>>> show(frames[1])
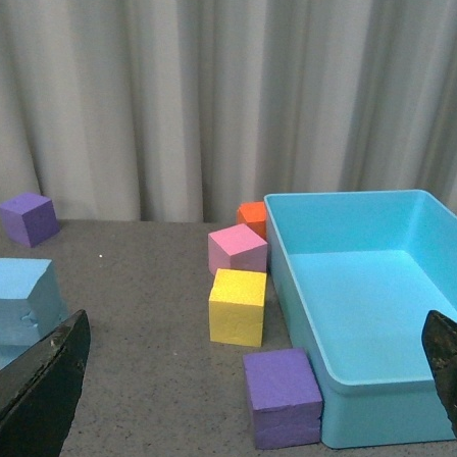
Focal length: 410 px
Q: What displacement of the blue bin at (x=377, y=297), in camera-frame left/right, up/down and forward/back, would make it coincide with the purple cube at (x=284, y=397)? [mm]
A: 157 to the left; 51 down; 195 back
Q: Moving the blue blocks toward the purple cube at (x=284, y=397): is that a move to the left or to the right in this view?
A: right
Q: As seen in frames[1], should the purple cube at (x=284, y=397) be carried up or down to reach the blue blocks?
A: up
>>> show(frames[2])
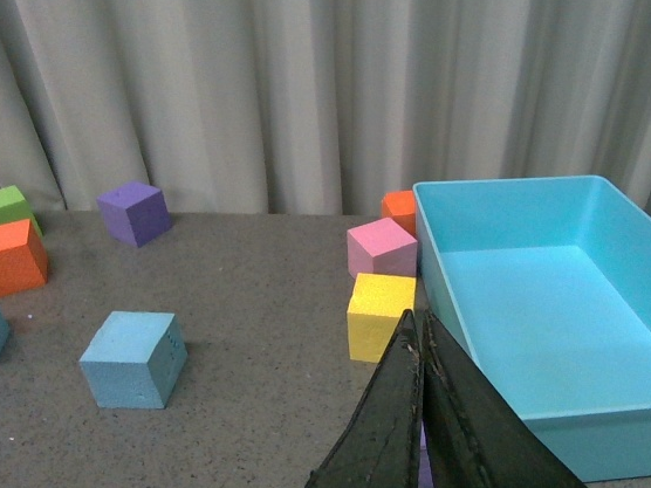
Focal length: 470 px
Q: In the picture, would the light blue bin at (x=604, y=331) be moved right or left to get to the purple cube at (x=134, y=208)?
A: left
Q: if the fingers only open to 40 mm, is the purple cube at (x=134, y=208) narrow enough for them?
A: no
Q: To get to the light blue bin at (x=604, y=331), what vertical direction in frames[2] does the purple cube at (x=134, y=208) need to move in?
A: down
